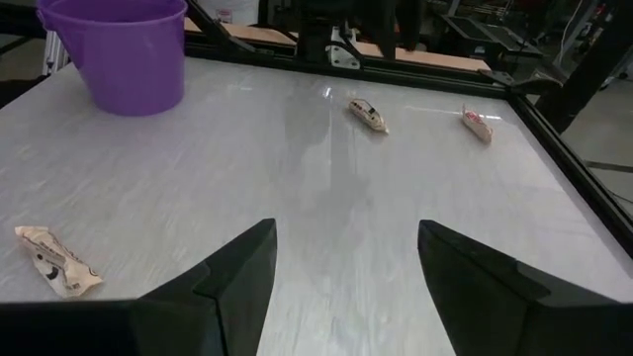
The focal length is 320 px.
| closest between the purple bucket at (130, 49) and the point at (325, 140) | the purple bucket at (130, 49) |
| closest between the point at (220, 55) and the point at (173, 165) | the point at (173, 165) |
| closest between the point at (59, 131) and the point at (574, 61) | the point at (59, 131) |
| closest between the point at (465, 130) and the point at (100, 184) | the point at (100, 184) |
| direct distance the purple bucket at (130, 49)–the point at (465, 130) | 45.0 cm |
